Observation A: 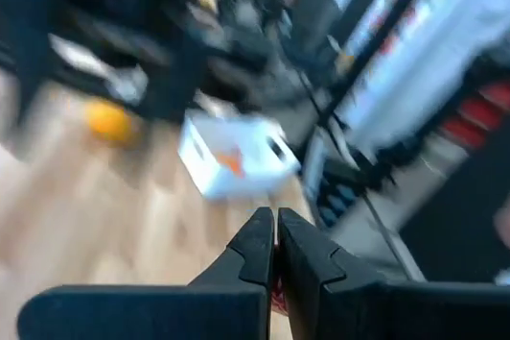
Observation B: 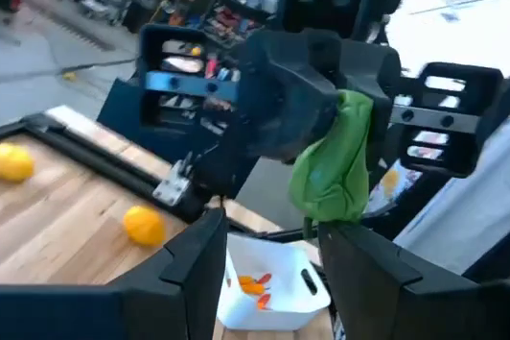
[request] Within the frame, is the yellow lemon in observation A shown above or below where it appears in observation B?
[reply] above
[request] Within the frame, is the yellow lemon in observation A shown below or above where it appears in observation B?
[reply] above
